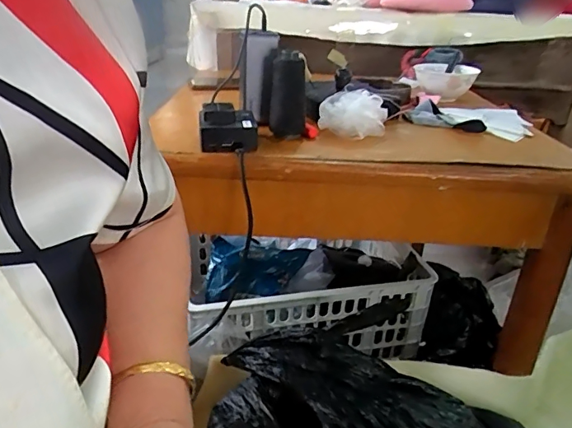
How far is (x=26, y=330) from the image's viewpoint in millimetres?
175

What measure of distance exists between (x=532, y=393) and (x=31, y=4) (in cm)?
82.1

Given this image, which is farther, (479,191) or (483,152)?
(483,152)

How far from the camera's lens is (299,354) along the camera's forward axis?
0.667 meters

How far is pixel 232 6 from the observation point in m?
1.105

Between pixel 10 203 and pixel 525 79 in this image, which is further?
pixel 525 79

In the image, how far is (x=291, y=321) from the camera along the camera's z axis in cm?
85.7

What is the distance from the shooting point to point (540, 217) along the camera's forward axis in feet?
1.937

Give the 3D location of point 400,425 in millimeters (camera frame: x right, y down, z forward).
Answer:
(153, 284, 621)

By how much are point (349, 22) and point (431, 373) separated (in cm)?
84.4

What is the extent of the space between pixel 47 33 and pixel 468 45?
108.2 centimetres

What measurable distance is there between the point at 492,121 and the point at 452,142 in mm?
84

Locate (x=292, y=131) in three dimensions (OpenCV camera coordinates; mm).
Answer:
(8, -110, 614)

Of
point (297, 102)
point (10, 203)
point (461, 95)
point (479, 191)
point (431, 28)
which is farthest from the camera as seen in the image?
point (431, 28)

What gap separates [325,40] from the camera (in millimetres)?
1112

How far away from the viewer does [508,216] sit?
22.80 inches

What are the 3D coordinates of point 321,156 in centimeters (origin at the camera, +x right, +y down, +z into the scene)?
(4.3, -7.1, 57.2)

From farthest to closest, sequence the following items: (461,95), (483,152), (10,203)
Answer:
(461,95)
(483,152)
(10,203)

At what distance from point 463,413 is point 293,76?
512 millimetres

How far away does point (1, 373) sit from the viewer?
0.167 meters

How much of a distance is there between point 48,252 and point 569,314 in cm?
122.3

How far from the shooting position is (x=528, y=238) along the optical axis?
24.14 inches

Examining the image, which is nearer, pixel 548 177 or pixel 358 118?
pixel 548 177
